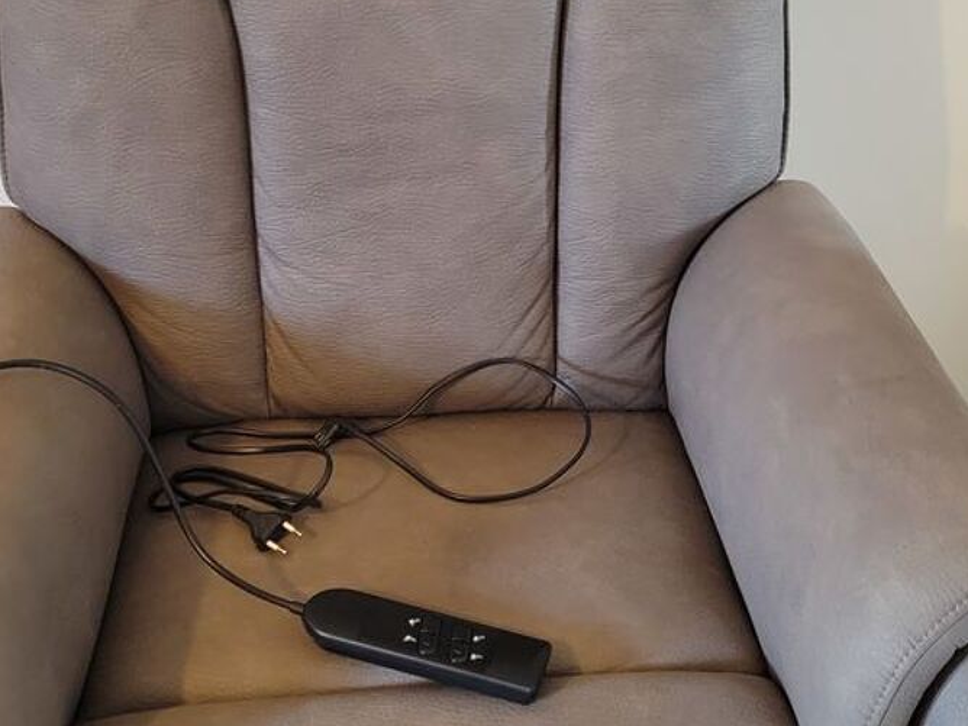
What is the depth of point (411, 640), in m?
0.921
